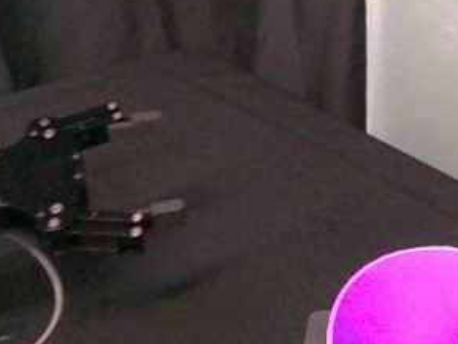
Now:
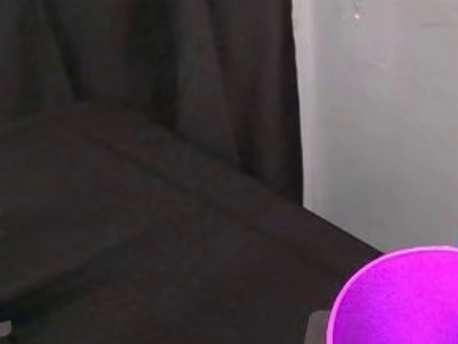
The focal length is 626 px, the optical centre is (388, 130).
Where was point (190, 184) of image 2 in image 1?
[284, 123]
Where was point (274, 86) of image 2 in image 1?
[346, 45]
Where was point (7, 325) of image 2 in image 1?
[180, 202]
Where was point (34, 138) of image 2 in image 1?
[138, 81]
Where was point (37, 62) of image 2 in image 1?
[139, 14]
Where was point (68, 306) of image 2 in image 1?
[193, 214]
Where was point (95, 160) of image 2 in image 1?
[196, 101]
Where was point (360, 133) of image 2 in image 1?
[424, 93]
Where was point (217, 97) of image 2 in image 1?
[294, 54]
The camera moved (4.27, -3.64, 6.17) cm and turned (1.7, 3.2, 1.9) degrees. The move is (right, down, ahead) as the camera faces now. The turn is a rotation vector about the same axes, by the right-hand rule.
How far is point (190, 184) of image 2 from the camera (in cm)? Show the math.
In image 1: (284, 123)
Lens distortion: small
Corrected for the turn = (284, 123) rotated by (-1.7, -3.2, -1.9) degrees = (248, 146)
Parallax in x = 248 − 190 = 58 px
Pixels from centre = 248 − 388 = -140 px
Depth = (focal length × move right − pixels from centre × move ahead) ÷ parallax = (626 × 4.27 − (-140) × 6.17) ÷ 58 = (2673.02 − (-863.8)) ÷ 58 = 3536.82 ÷ 58 = 61.0 cm
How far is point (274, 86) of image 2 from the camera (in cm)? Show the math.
In image 1: (346, 45)
Lens distortion: small
Corrected for the turn = (346, 45) rotated by (-1.7, -3.2, -1.9) degrees = (308, 65)
Parallax in x = 308 − 274 = 34 px
Pixels from centre = 308 − 388 = -80 px
Depth = (focal length × move right − pixels from centre × move ahead) ÷ parallax = (626 × 4.27 − (-80) × 6.17) ÷ 34 = (2673.02 − (-493.6)) ÷ 34 = 3166.62 ÷ 34 = 93.1 cm
